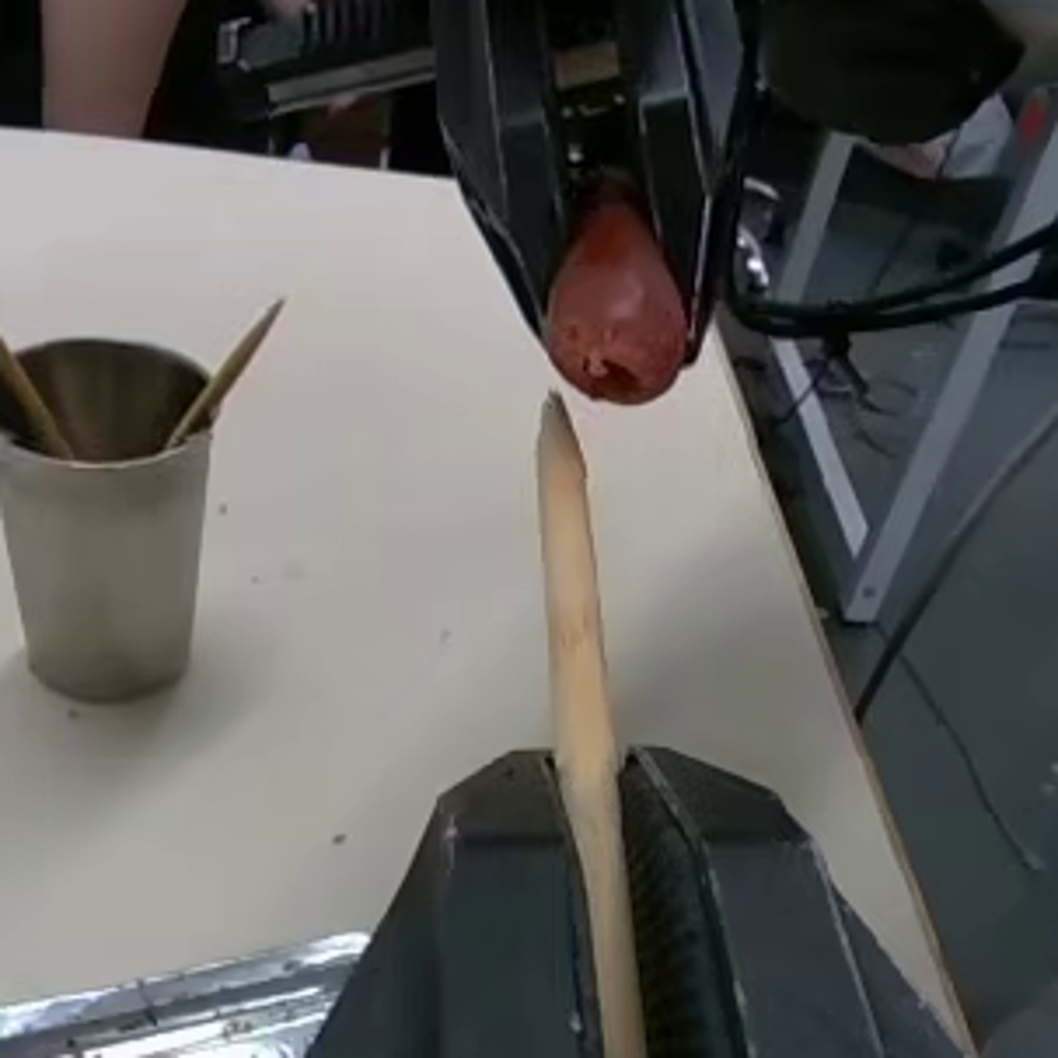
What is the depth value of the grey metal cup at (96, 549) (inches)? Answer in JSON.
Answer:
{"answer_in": 14.0}
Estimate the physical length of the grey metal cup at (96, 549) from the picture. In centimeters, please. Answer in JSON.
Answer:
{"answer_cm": 9.8}
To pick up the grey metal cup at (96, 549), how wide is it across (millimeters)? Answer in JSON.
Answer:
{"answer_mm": 51}
